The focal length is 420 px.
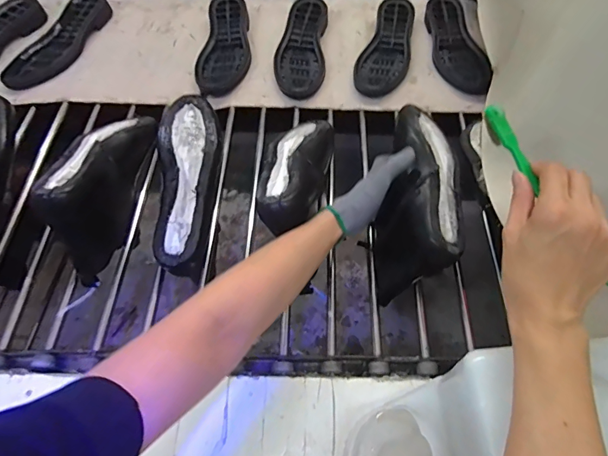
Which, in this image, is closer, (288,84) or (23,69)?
(288,84)

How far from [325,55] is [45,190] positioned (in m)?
0.52

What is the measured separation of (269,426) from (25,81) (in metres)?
0.76

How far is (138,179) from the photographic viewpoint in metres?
0.68

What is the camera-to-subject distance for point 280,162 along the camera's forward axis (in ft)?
1.87

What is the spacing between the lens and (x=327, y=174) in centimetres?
62.7

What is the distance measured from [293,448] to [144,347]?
8.22 inches

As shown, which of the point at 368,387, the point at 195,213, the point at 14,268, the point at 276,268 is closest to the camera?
the point at 276,268

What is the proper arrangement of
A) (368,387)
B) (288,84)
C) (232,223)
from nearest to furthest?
(368,387)
(288,84)
(232,223)

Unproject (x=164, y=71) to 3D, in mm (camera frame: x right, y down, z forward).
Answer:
(-258, -295, 803)

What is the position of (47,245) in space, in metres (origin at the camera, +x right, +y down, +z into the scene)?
(-0.358, 0.022, 0.641)

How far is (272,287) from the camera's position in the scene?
1.331 ft

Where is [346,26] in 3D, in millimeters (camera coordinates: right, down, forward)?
(87, -413, 827)

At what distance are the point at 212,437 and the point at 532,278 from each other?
0.36 metres

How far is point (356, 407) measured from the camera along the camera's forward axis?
1.488 feet

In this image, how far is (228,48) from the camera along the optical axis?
80.4cm

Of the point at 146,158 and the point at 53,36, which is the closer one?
the point at 146,158

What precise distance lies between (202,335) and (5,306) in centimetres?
42.1

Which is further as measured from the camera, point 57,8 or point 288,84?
point 57,8

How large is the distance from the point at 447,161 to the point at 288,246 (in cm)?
25.8

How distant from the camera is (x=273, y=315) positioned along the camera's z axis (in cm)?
41.5

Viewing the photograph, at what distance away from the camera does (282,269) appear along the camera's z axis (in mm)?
419

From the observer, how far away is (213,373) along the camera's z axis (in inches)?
13.63
